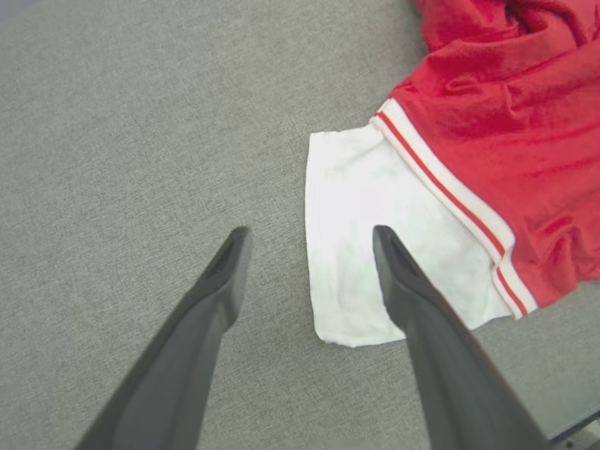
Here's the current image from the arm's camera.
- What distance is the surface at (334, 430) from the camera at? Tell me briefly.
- Approximately 18.7 cm.
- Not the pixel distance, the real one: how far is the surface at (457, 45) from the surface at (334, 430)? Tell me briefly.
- Around 24.0 cm, point to point.
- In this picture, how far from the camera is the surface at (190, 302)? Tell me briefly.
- It's roughly 7.4 cm from the lens.
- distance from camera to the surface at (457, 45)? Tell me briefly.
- The depth is 17.0 cm.
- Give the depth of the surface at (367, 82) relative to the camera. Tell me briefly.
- Looks like 20.5 cm.
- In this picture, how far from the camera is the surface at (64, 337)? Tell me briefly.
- 19.7 cm, roughly.
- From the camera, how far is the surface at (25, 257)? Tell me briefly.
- Depth: 20.7 cm.
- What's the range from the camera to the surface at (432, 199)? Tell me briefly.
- It's 18.8 cm away.
